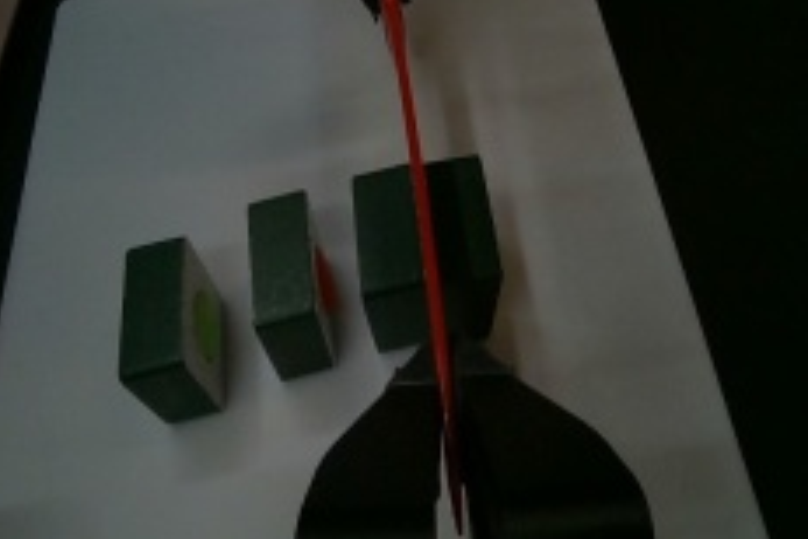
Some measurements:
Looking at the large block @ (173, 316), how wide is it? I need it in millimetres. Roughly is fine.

31

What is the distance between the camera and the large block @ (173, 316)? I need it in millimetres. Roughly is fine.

154

